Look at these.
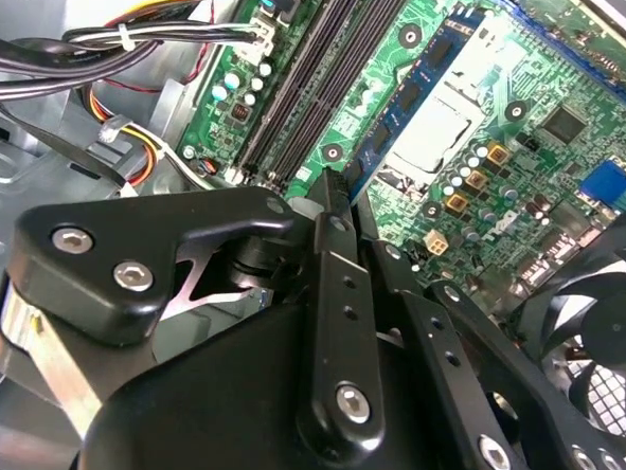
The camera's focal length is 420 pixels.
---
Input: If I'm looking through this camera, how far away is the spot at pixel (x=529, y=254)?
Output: around 28.6 cm
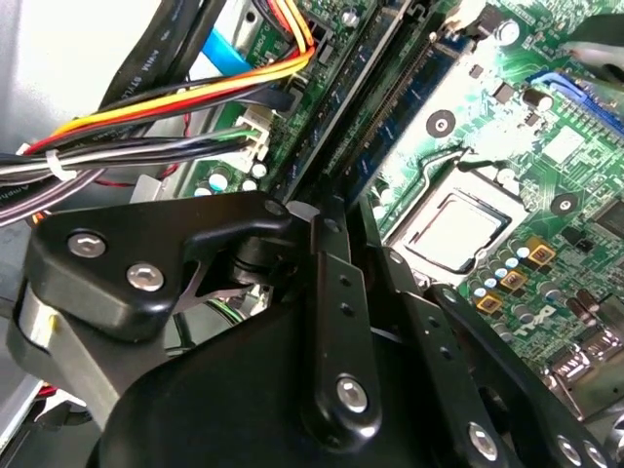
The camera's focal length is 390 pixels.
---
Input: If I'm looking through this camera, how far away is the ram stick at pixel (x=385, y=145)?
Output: around 14.1 cm
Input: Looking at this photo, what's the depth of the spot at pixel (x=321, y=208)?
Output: around 13.3 cm
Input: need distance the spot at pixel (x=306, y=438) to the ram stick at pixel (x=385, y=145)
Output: around 10.6 cm
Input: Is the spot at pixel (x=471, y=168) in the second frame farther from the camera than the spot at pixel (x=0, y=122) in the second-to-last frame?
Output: no
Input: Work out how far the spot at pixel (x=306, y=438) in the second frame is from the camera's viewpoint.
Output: around 6.3 cm
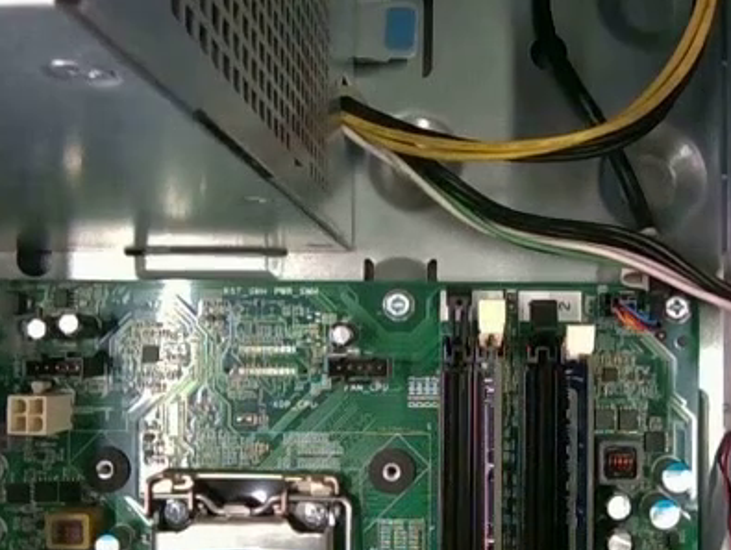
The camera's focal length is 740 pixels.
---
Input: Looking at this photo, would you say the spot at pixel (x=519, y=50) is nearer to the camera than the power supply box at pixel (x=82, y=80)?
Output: no
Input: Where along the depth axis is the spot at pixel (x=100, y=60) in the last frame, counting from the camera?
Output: around 6.6 cm
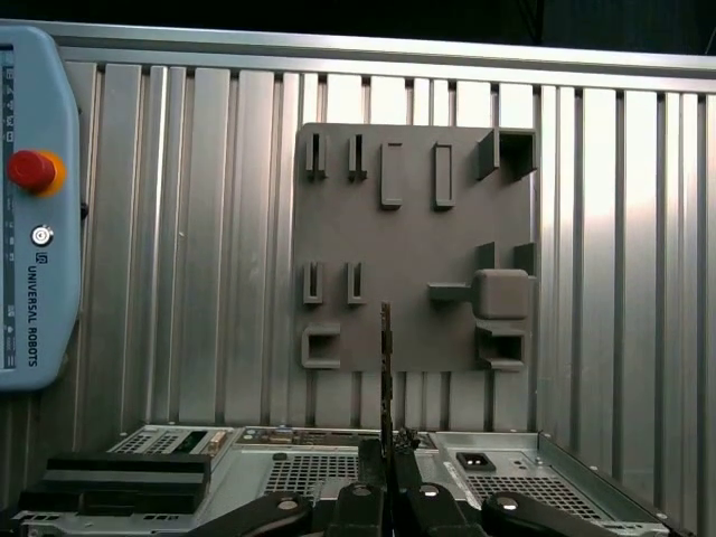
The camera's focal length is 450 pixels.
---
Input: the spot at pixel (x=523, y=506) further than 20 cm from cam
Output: no
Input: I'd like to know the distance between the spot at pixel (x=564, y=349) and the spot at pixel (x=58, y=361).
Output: around 42.6 cm
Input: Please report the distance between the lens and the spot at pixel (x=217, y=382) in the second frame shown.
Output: around 6.5 cm
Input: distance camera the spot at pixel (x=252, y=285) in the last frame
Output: around 38.6 cm
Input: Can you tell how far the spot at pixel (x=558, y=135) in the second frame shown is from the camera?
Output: around 15.9 cm
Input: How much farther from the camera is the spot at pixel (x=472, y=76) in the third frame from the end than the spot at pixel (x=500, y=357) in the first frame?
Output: 4.2 cm
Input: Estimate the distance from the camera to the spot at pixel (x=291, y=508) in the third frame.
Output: around 18.8 cm
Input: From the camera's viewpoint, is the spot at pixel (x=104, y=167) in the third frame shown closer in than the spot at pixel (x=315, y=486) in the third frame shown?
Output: yes
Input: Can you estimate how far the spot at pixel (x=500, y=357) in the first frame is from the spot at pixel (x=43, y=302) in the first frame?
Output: around 10.0 cm
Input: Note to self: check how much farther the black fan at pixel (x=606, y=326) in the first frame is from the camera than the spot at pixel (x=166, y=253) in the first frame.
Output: around 11.5 cm
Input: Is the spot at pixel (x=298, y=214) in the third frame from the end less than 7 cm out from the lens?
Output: no
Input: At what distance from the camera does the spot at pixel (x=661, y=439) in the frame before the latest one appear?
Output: around 17.9 cm
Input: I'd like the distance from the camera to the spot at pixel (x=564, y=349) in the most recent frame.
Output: around 39.4 cm
